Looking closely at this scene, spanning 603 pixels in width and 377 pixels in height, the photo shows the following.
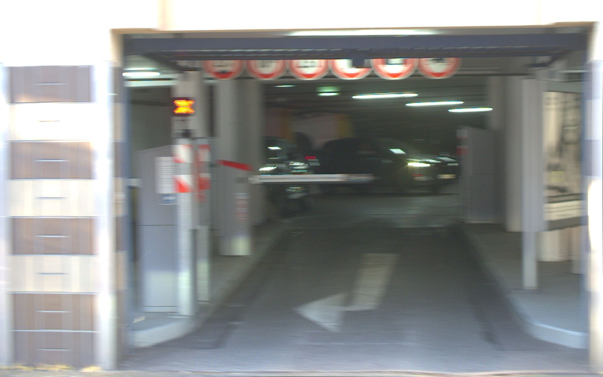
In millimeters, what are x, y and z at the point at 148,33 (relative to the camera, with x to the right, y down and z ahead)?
(-999, -993, 7097)

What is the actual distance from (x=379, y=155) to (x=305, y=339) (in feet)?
71.7

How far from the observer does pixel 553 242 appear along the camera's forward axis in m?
11.6

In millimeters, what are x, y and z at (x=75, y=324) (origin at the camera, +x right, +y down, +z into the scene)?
(-1494, 923, 7167)

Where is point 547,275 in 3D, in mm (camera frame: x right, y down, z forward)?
(2513, 908, 10906)

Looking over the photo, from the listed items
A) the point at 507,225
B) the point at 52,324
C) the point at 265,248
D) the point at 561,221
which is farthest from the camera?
the point at 507,225

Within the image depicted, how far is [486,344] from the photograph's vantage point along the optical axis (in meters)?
8.27

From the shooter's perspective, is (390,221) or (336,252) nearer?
(336,252)

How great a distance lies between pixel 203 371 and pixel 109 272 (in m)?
0.94

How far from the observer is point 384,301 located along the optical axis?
10304 millimetres

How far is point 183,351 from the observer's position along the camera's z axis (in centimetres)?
805

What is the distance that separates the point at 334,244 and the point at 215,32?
7931 mm

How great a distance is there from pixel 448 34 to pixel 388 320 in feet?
9.99

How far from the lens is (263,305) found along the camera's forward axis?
1000cm

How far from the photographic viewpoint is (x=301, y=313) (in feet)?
31.8

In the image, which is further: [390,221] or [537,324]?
[390,221]

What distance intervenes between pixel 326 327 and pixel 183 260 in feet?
4.30

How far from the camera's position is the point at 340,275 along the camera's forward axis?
39.2 ft

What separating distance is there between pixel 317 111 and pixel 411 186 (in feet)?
11.3

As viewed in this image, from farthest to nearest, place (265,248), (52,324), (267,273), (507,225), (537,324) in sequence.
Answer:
(507,225), (265,248), (267,273), (537,324), (52,324)

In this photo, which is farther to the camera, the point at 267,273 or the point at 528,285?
the point at 267,273

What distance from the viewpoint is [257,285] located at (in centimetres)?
1124

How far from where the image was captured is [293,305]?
10025mm
